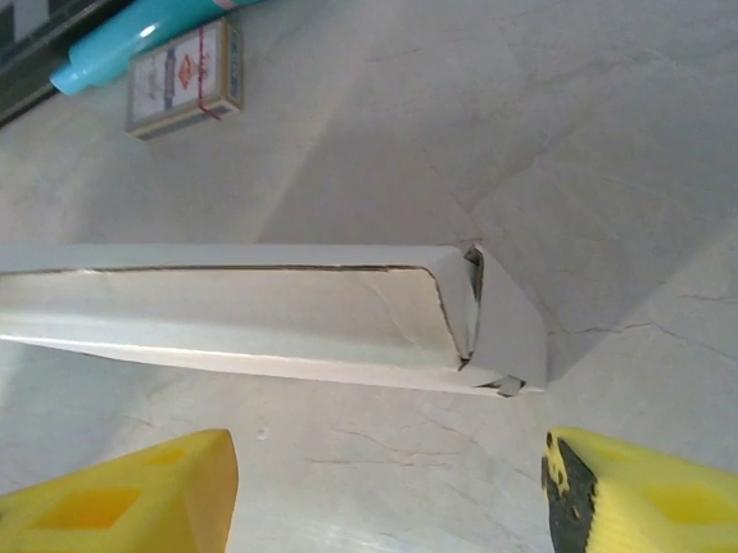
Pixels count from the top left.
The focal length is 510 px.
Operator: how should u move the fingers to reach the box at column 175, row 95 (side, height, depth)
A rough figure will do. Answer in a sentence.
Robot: It's 137 mm left, 27 mm up and 277 mm forward.
